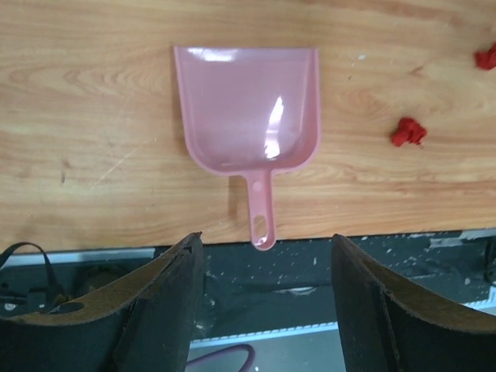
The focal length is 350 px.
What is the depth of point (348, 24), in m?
0.375
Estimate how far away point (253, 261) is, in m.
0.411
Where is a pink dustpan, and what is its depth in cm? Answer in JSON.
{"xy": [250, 95], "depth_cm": 36.4}
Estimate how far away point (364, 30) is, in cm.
38.1
